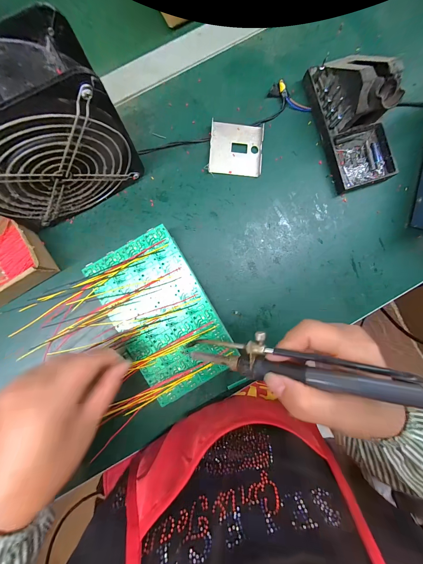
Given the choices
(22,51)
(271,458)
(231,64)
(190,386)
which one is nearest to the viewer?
(22,51)

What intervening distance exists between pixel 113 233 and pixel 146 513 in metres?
0.28

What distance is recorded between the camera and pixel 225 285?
304 mm

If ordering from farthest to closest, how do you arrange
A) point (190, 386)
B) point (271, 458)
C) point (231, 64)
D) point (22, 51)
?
point (231, 64) → point (190, 386) → point (271, 458) → point (22, 51)

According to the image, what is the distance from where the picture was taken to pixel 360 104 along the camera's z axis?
26.1 centimetres

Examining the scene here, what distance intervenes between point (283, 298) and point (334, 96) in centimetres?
25.9

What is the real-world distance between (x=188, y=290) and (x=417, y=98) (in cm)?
41.4

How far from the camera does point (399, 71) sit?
0.25m

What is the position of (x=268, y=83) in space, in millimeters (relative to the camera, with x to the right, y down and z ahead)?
(77, -267, 311)

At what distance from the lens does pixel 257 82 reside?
31.0 cm

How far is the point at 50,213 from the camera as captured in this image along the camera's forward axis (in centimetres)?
25.9

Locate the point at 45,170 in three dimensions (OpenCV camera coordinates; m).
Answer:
(-0.148, -0.100, 0.206)

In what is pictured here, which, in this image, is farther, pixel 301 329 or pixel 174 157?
pixel 174 157

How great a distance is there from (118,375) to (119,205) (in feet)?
0.69

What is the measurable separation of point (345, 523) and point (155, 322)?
0.23 m

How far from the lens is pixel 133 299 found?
25.9 cm

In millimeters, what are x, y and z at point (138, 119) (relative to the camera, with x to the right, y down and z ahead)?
(-96, -213, 302)

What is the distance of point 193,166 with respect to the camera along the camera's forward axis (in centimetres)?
30.6

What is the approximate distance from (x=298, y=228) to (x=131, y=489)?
1.114 ft

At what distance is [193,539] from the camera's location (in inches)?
6.89

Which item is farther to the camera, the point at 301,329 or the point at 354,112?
the point at 354,112

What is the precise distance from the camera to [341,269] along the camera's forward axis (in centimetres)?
31.3
